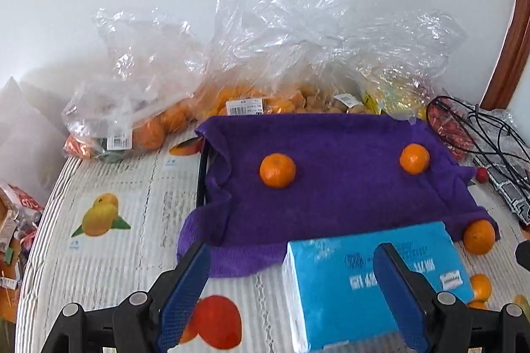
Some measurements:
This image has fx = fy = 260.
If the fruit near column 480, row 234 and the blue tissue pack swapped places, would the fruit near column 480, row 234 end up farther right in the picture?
No
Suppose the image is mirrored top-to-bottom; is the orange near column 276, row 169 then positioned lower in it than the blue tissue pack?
Yes
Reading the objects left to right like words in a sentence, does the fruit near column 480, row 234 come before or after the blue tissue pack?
After
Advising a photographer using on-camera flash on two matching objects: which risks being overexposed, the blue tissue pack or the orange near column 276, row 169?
The blue tissue pack
